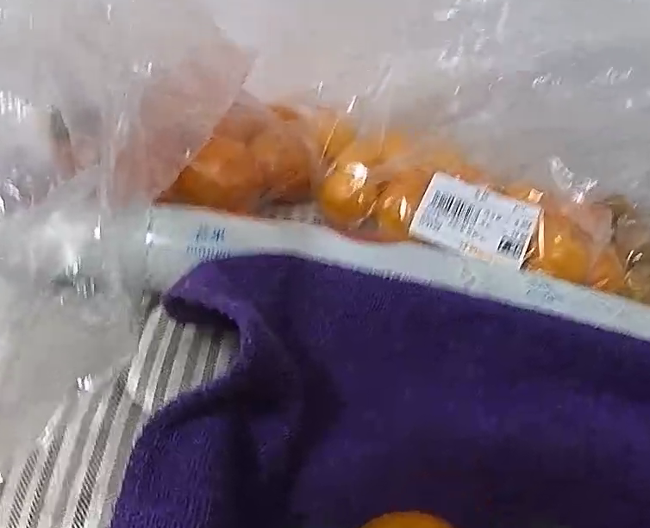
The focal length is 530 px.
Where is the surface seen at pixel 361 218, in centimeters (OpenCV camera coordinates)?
(1.7, -2.2, 25.7)

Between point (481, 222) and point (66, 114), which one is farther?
point (481, 222)

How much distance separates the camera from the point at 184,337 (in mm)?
199

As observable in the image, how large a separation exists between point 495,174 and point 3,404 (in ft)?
0.816

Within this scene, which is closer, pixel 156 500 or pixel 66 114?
pixel 156 500

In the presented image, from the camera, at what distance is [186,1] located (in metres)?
0.196

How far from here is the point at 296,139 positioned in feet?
0.913

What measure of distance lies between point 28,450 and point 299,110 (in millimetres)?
219

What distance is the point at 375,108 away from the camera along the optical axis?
0.928 feet

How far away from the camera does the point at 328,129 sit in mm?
283

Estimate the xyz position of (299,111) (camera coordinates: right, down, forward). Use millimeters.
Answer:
(-17, -87, 293)

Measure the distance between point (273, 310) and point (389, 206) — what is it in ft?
0.372

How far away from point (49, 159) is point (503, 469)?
7.21 inches

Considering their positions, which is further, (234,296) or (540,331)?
(540,331)

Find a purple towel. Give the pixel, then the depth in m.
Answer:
(521, 399), 0.181 m

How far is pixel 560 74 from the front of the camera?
283 millimetres

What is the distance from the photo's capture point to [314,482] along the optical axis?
150mm

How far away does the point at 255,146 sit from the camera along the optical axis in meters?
0.269
